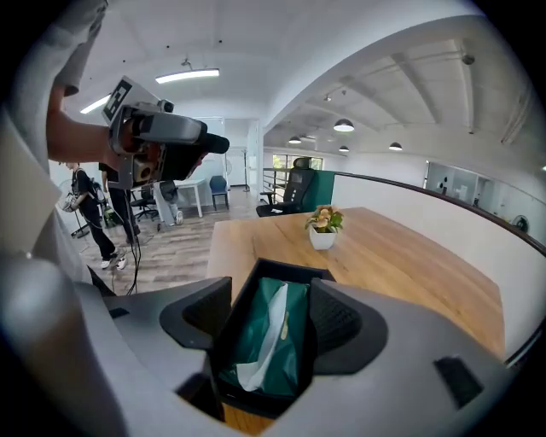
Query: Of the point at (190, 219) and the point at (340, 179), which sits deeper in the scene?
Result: The point at (190, 219), it's more distant.
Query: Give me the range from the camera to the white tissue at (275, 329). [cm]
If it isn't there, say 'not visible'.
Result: 11.6 cm, roughly.
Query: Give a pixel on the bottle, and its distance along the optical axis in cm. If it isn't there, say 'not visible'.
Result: not visible
